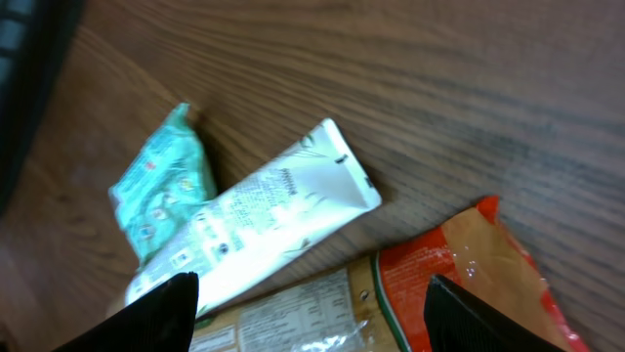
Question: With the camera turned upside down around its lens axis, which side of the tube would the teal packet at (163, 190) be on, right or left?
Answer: right

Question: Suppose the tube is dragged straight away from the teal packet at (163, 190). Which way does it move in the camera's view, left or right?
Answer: right

